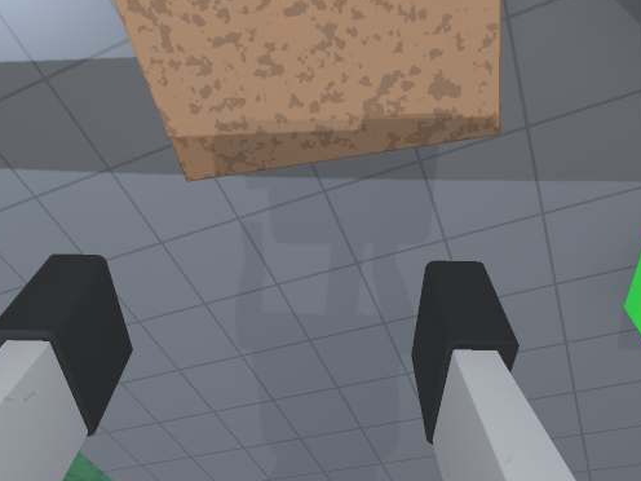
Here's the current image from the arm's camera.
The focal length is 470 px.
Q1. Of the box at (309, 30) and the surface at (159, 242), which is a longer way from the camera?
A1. surface at (159, 242)

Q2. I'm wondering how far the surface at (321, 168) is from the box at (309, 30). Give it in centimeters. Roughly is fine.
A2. 13

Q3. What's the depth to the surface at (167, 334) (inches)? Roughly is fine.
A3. 12

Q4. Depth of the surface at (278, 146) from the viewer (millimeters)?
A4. 128

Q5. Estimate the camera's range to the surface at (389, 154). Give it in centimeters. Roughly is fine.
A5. 23

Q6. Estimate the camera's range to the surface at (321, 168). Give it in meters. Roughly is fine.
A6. 0.24

